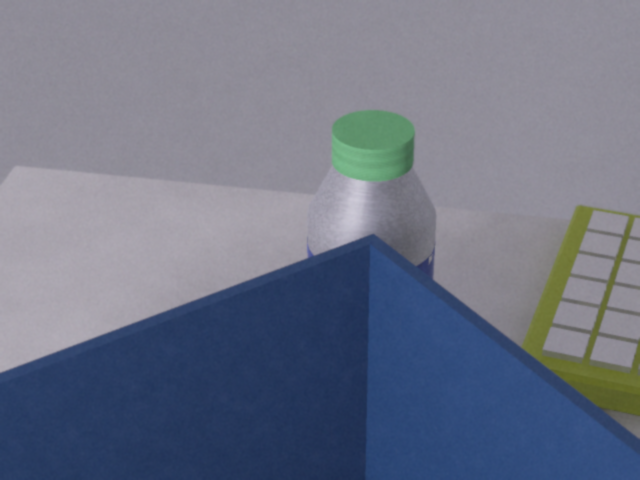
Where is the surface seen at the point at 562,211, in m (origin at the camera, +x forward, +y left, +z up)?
(1.992, -0.338, 0.040)

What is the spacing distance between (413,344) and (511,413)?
4.7 cm

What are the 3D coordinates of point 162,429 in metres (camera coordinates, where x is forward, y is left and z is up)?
(0.433, 0.048, -0.057)

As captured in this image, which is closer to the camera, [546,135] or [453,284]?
[453,284]

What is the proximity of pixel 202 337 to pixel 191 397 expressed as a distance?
2.1 cm

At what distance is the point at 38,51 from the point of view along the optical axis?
242.5 centimetres

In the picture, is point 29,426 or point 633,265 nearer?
point 29,426

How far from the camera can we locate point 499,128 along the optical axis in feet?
7.197

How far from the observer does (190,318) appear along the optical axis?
0.419 meters

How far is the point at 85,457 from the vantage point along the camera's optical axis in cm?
42.0

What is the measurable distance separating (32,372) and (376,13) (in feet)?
7.248

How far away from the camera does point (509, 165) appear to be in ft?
6.887

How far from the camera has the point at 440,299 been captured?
42.2 cm

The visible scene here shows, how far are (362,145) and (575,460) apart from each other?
159 mm

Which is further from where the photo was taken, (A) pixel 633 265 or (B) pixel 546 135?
(B) pixel 546 135

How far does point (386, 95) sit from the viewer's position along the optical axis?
228.6 cm

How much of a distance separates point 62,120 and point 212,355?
1839 millimetres

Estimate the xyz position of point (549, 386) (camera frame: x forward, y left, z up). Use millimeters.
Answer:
(389, -62, -40)

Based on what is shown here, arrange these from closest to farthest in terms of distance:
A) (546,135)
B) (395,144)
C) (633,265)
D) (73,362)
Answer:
(73,362), (395,144), (633,265), (546,135)

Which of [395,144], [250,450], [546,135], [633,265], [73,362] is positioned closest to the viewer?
[73,362]

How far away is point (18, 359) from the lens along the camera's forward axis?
0.593 m

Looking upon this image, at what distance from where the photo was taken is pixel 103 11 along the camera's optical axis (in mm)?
2562

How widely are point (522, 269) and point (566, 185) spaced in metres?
1.430
